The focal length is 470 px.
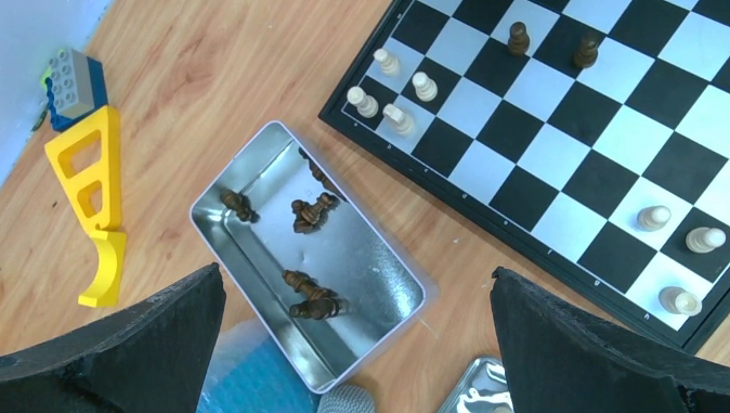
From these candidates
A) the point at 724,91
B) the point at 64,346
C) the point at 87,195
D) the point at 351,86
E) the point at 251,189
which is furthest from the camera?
the point at 87,195

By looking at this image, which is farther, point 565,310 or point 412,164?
point 412,164

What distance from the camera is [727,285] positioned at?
285 millimetres

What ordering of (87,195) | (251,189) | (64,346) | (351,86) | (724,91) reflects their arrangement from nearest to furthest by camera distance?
(64,346)
(724,91)
(351,86)
(251,189)
(87,195)

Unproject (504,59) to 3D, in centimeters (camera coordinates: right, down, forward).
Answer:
(10.3, -10.9, 35.0)

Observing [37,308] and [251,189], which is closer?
[251,189]

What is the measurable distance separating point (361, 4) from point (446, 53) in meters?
0.106

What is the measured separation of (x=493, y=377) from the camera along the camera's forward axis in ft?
1.113

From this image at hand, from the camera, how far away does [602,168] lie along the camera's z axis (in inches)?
12.48

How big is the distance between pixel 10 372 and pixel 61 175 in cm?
51.8

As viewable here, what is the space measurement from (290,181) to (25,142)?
1.211 ft

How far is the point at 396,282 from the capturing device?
14.73 inches

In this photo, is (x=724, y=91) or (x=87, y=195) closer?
(x=724, y=91)

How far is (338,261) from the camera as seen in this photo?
0.394 metres

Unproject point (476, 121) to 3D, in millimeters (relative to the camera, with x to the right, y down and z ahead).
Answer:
(82, -62, 351)

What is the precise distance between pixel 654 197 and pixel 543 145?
7.8 cm

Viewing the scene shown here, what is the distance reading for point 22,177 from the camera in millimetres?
543

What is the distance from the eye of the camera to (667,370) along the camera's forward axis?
73mm

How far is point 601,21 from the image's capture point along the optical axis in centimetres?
33.0

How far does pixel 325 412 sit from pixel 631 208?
0.257 m

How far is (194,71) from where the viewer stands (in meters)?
0.476

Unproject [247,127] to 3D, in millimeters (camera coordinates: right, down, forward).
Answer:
(-111, -74, 445)

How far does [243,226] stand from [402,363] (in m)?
0.189
